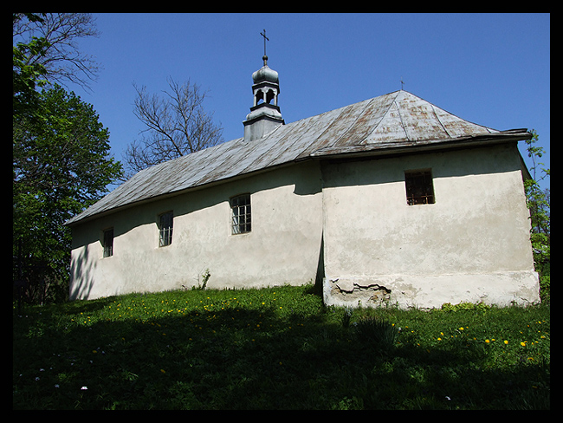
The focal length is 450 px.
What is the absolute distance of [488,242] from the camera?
353 inches

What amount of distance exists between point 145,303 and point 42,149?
550 inches

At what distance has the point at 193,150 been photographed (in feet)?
87.8

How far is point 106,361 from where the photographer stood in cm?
572

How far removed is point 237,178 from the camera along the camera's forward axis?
41.1 ft

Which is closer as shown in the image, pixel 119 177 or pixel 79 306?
pixel 79 306

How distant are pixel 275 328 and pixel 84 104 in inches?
813

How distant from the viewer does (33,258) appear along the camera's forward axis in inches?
818

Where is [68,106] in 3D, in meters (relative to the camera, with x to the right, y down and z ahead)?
(-10.73, -5.31, 22.89)

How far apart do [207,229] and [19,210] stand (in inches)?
358

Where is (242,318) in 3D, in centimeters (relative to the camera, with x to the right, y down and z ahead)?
(-67, 186, 790)

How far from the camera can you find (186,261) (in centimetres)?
1354

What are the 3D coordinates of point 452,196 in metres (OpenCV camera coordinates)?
(3.50, -0.31, 9.29)

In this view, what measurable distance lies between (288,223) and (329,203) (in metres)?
1.93

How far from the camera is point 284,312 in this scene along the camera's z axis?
8.38 meters

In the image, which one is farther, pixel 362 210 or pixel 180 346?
pixel 362 210

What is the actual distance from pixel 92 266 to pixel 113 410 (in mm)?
13838

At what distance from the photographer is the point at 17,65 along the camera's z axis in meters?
8.48

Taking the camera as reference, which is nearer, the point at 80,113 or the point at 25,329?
the point at 25,329

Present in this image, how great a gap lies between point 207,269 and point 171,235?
7.64 ft

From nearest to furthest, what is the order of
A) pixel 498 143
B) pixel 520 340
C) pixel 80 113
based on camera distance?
pixel 520 340, pixel 498 143, pixel 80 113

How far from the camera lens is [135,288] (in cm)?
1495

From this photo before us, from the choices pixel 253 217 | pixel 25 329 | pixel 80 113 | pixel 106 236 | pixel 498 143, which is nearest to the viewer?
pixel 25 329
